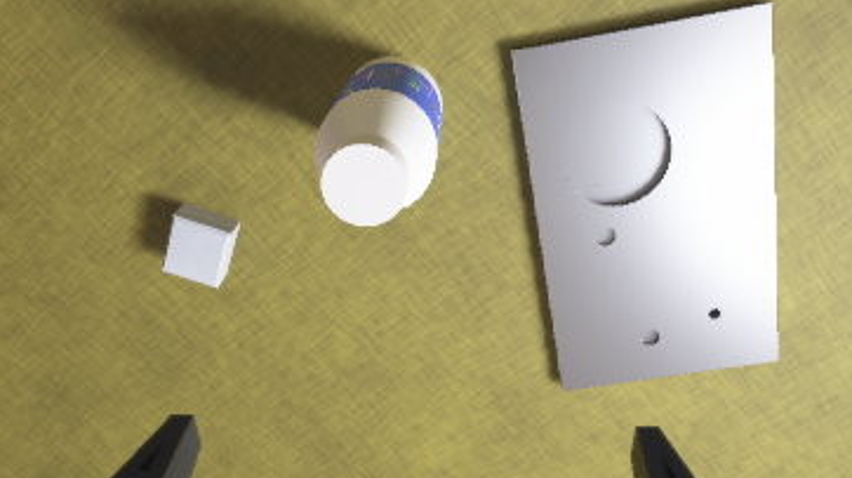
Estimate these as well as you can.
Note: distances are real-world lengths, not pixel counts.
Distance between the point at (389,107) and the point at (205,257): 15 cm
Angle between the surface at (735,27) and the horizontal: 0°
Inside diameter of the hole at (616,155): 5 cm
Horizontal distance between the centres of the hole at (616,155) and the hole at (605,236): 4 cm
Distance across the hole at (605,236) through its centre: 1 cm
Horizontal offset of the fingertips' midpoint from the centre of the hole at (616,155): 9 cm
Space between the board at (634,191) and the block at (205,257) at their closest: 15 cm
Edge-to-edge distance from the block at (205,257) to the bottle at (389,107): 8 cm
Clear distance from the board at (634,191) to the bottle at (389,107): 4 cm
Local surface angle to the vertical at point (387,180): 90°
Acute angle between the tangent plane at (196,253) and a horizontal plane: 0°
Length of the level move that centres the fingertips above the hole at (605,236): 11 cm
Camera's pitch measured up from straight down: 23°
